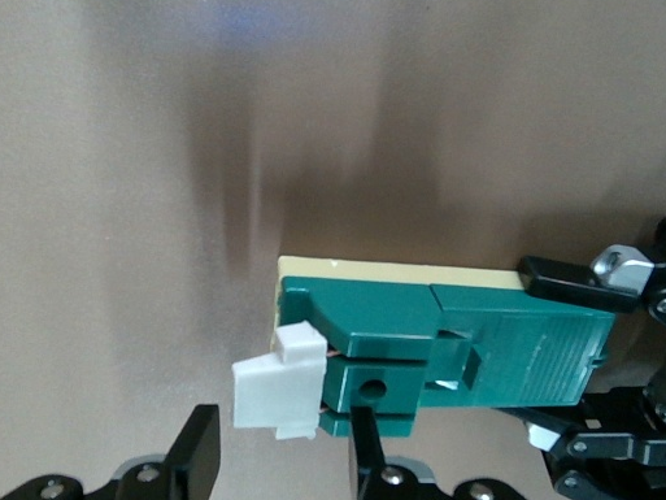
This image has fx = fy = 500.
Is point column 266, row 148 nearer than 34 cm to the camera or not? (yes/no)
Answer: yes
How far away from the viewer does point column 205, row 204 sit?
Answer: 16.7 cm
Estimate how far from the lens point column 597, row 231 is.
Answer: 19.0 cm
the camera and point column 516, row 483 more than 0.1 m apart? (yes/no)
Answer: yes
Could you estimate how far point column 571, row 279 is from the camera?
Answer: 17.3 cm
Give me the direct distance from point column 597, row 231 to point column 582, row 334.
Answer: 4.1 cm
